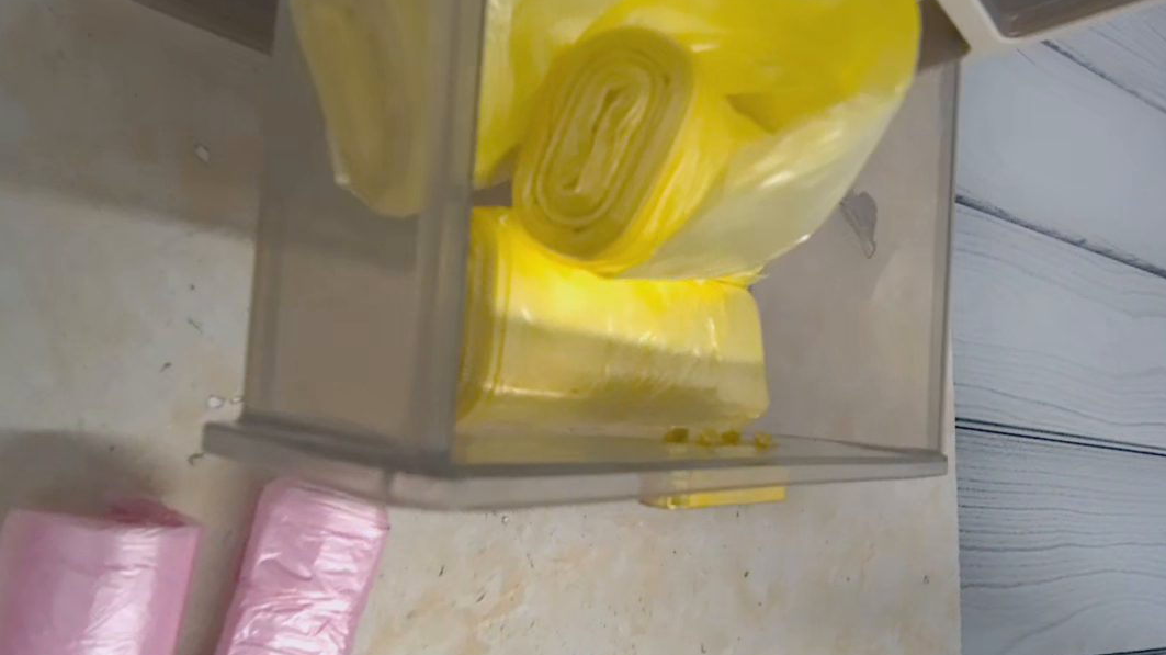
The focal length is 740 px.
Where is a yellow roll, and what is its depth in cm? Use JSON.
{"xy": [715, 108], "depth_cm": 12.9}
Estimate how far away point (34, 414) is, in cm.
17.0
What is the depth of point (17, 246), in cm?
17.0
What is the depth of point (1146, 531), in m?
0.63
